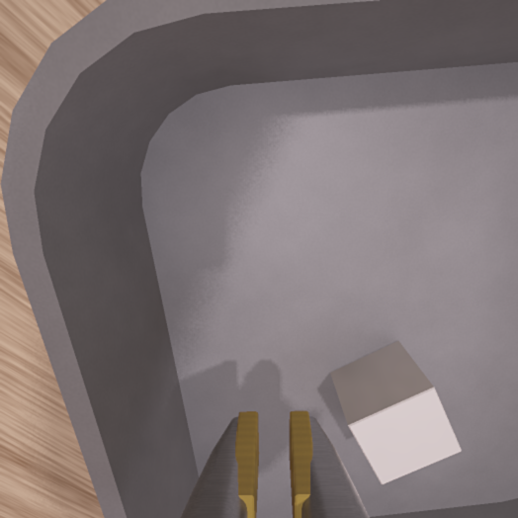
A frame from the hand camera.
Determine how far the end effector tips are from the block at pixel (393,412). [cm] 5.4 cm
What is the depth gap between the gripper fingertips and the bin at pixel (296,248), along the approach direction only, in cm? 5.7 cm
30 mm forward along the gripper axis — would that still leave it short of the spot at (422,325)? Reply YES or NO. YES
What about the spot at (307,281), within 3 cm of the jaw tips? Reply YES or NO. NO
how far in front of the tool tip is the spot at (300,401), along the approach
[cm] 5.6 cm
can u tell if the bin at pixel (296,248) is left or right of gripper right
